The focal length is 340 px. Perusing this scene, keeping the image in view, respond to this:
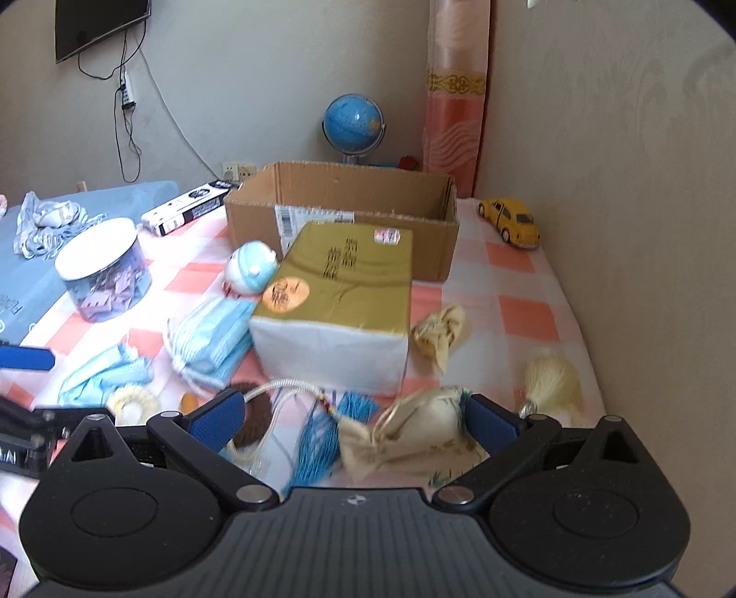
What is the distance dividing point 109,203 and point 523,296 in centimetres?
100.7

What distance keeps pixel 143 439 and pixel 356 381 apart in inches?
5.98

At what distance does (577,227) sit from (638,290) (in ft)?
0.425

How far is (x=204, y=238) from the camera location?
0.401m

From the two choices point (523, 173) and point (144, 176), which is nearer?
point (523, 173)

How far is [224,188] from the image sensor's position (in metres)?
0.477

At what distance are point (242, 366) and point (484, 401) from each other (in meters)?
0.179

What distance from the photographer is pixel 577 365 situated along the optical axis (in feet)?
0.798

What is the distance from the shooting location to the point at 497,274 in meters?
0.338

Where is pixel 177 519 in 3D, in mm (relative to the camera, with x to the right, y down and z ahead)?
(-31, 34, 44)

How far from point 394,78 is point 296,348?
1.196 metres

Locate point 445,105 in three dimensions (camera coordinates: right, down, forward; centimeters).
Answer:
(21.4, -51.8, 70.9)

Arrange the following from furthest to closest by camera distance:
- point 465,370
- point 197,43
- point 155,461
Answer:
1. point 197,43
2. point 465,370
3. point 155,461

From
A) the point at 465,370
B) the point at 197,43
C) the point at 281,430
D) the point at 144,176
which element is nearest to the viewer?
the point at 281,430

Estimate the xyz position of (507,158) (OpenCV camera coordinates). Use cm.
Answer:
(28.5, -30.1, 56.2)

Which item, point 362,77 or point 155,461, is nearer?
point 155,461

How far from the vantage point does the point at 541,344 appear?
0.261 metres

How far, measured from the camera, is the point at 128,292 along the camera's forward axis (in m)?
0.288

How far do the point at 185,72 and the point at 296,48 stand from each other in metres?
0.494

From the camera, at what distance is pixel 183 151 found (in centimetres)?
126.9

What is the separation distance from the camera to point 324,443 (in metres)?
0.194

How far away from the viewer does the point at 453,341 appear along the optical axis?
0.242 meters
